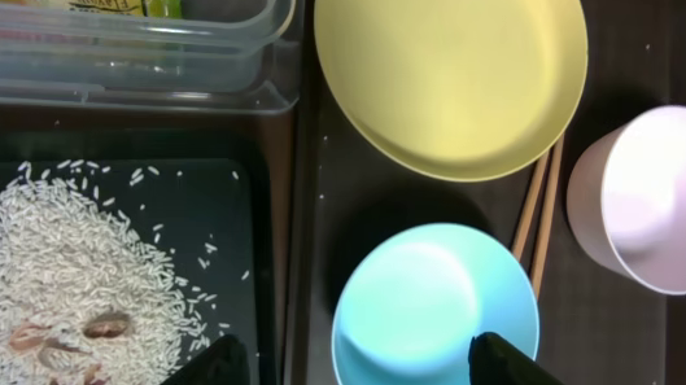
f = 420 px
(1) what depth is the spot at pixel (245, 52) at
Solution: Approximately 18.6 cm.
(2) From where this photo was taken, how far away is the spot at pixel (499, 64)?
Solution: It's about 28.7 cm away.
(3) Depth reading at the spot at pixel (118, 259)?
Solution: Approximately 23.3 cm.
